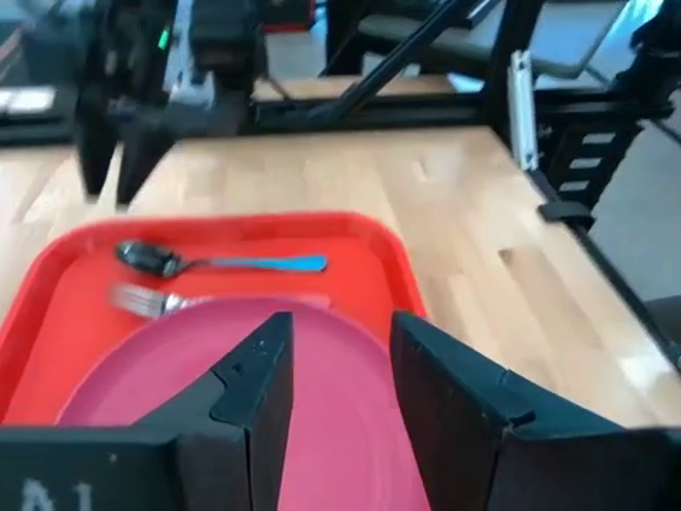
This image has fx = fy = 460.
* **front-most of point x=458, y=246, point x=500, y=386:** Point x=500, y=386.
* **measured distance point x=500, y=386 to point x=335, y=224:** 0.413 m.
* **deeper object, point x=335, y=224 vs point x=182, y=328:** Point x=335, y=224.
